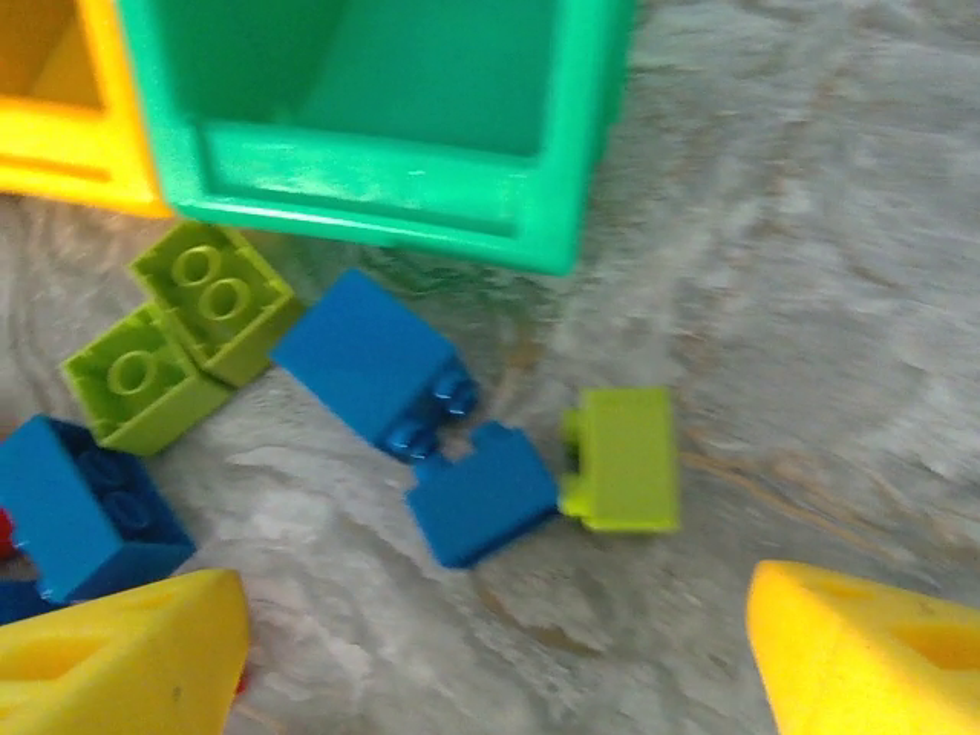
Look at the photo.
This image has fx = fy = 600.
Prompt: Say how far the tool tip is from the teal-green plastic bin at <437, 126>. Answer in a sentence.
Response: The teal-green plastic bin at <437, 126> is 0.164 meters away.

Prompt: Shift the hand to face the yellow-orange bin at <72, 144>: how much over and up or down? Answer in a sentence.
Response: Slide 0.125 meters to the left and 0.057 meters up.

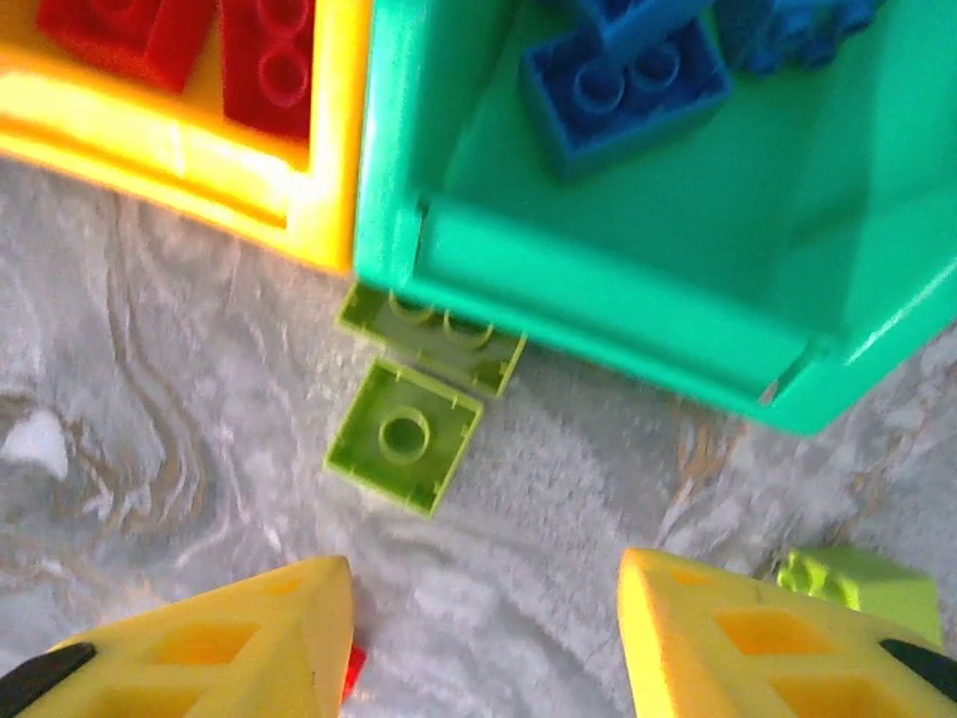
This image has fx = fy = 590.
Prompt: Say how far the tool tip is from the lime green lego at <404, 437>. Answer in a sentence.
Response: The lime green lego at <404, 437> is 0.065 meters away.

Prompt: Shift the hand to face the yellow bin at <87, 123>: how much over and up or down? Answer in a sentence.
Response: Slide 0.095 meters to the left and 0.064 meters up.

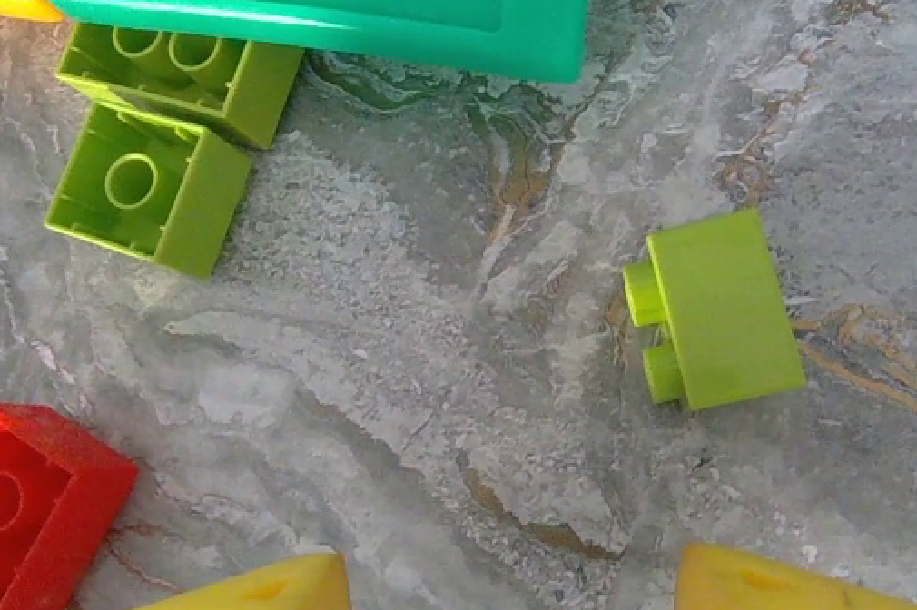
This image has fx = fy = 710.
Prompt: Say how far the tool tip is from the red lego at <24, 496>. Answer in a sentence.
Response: The red lego at <24, 496> is 0.117 meters away.

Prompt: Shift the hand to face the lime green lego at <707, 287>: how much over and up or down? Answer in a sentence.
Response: Slide 0.033 meters to the right and 0.025 meters up.

